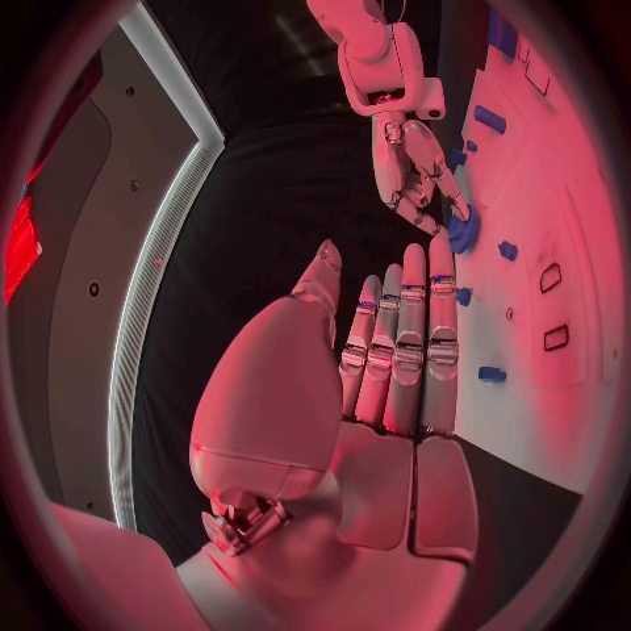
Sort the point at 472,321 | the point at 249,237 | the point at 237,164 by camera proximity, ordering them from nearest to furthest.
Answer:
the point at 472,321 < the point at 249,237 < the point at 237,164

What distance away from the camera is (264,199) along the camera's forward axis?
2.816ft

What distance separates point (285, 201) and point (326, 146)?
15.36 inches

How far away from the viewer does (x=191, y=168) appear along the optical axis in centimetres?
104.8

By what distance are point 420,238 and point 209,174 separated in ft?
5.29

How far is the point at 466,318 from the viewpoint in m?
0.20

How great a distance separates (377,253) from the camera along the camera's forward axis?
631mm

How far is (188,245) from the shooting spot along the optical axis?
96.2 cm

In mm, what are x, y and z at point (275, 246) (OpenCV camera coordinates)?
(-192, -252, 755)

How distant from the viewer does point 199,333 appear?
75.8 centimetres

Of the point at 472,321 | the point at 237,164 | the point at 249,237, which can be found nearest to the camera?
the point at 472,321

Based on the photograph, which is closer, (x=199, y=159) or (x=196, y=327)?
(x=196, y=327)

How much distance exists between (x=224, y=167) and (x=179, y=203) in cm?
41.9

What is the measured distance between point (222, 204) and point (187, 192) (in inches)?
18.98

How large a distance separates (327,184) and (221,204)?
2.321 feet

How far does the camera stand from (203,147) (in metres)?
1.08

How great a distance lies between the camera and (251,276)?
2.457 feet

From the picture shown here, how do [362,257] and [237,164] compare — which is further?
[237,164]

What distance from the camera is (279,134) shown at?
101.1 centimetres

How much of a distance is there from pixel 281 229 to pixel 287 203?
0.446 feet

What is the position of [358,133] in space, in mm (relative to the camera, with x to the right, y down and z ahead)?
(234, -867, 818)

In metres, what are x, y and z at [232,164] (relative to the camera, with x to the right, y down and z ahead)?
(-0.665, -0.937, 1.081)

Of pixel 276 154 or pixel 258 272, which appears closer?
pixel 258 272
